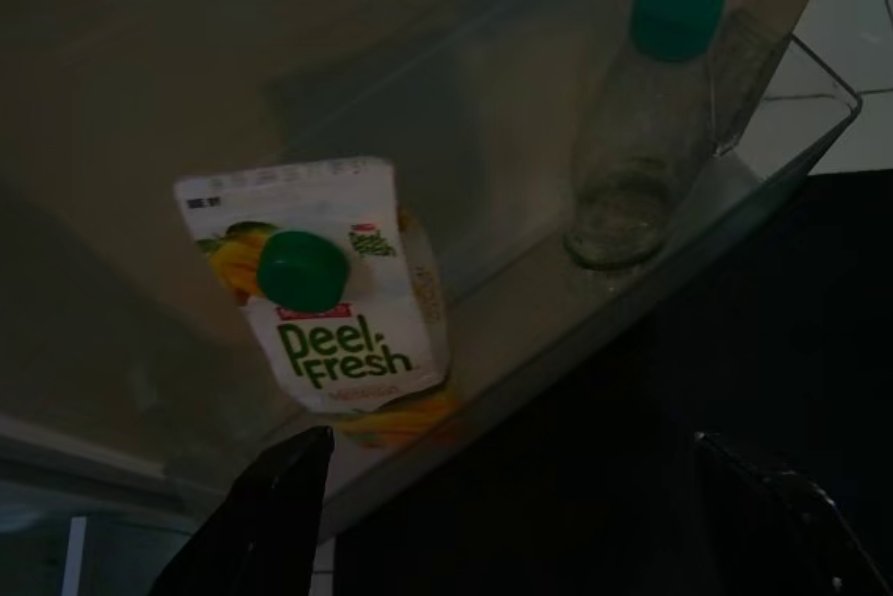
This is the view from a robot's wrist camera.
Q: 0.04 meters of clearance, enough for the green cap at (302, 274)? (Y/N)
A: Y
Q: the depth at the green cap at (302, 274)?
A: 14.8 centimeters
